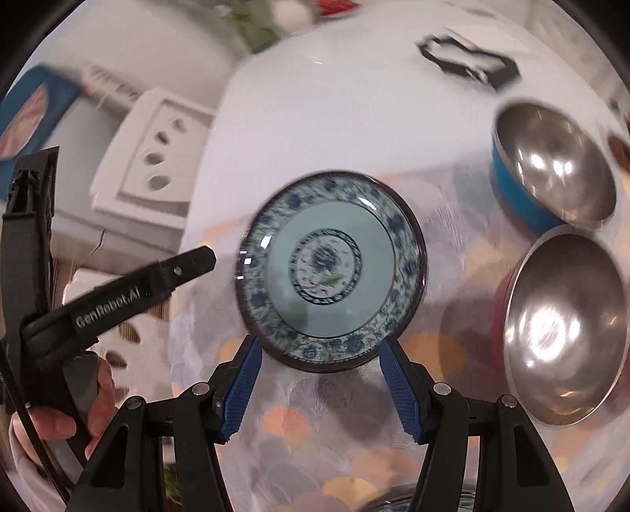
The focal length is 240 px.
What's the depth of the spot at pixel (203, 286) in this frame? 27.8 centimetres
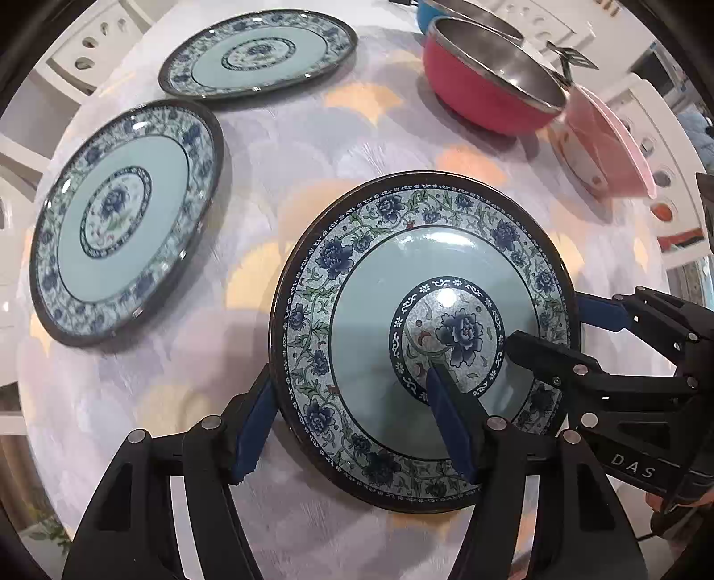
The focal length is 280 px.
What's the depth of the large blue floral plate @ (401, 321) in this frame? 13.4 centimetres
